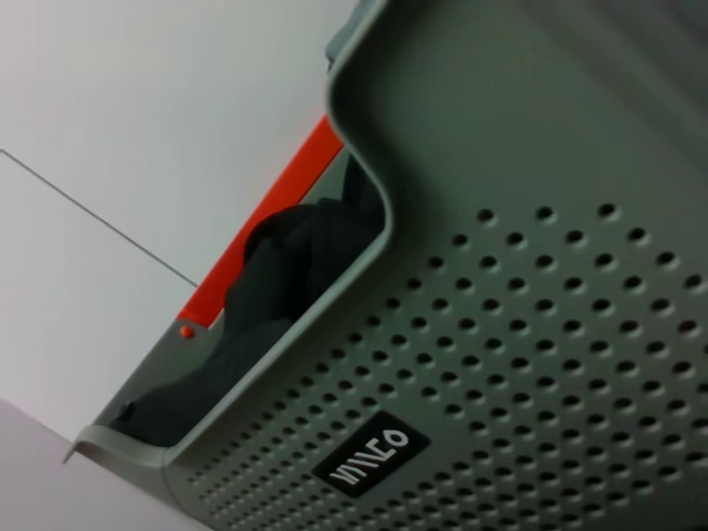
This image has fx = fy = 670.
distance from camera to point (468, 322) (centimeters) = 19.8
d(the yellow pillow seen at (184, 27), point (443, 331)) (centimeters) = not in the image
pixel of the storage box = (531, 333)
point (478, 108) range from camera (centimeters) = 15.9
